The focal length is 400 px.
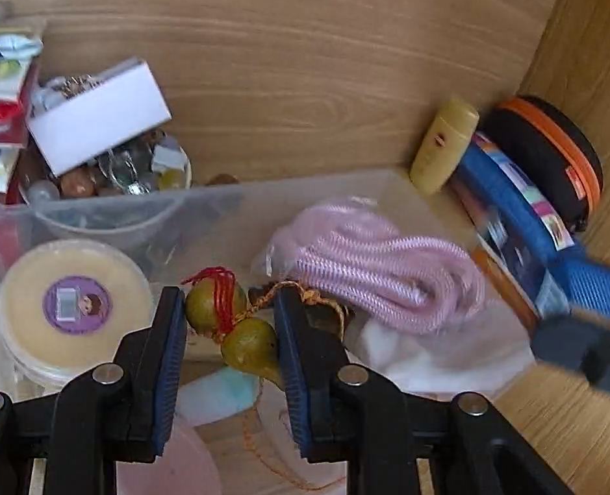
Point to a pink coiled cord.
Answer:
(381, 270)

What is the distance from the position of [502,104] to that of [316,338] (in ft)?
1.382

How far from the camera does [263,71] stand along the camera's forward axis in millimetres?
278

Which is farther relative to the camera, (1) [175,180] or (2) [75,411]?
(1) [175,180]

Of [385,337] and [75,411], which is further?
[385,337]

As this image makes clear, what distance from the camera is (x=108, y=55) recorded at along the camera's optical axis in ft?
0.699

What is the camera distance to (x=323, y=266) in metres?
0.197

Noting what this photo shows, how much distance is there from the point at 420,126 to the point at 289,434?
33.3 cm

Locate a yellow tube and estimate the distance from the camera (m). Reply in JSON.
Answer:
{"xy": [442, 146], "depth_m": 0.374}

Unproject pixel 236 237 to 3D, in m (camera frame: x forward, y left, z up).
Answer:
(0.239, 0.041, 0.006)

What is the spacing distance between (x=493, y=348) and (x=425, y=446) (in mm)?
113

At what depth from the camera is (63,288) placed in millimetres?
140

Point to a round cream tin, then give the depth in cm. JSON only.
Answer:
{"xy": [73, 299], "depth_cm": 14.0}

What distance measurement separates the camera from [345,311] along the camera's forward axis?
202mm

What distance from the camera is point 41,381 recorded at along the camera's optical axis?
0.120 meters

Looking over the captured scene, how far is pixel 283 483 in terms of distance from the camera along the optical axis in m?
0.182

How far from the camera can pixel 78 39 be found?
0.195 meters

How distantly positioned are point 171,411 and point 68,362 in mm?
71

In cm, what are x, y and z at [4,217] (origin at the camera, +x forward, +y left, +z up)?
(14.3, 13.4, 1.0)

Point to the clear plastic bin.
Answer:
(368, 185)

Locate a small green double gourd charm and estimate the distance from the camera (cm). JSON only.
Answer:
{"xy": [232, 328], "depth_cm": 11.4}

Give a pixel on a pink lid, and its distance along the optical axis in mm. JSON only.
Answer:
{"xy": [171, 494], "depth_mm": 119}

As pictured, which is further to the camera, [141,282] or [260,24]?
[260,24]
